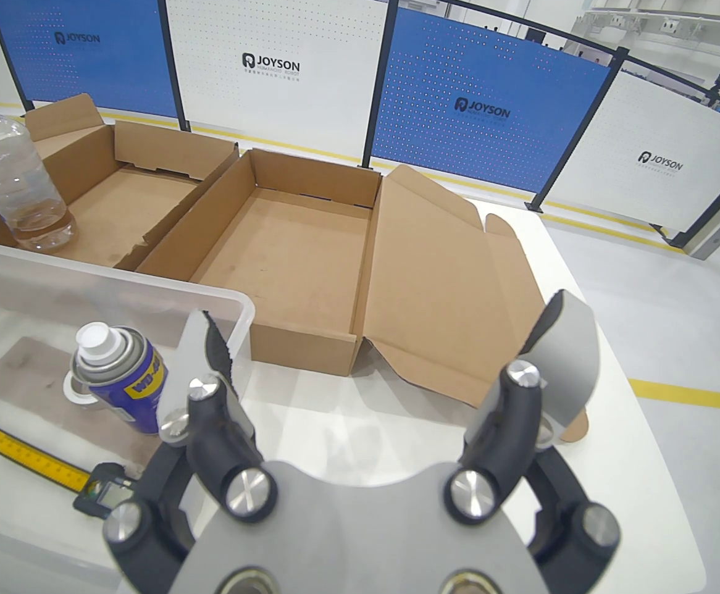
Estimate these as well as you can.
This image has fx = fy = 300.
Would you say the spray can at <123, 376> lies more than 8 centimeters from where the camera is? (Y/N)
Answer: Y.
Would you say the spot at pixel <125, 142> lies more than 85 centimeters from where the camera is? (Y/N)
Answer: N.
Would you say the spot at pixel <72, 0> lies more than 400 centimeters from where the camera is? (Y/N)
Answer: N.
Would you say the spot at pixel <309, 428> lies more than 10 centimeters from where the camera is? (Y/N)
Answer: Y.
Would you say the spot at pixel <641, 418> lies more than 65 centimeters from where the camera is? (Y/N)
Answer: N.
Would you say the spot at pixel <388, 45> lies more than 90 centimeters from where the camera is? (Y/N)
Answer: Y.
